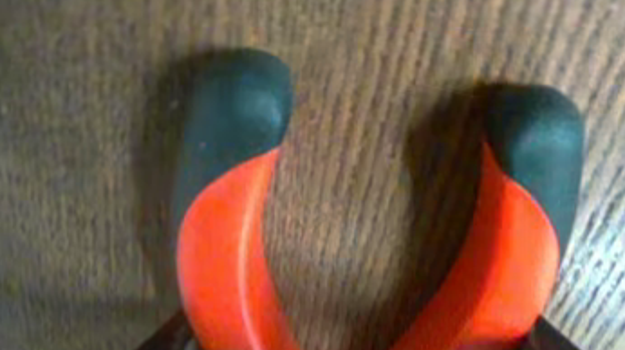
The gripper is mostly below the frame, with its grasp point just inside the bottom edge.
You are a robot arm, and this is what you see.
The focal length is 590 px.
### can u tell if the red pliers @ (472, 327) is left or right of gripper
right

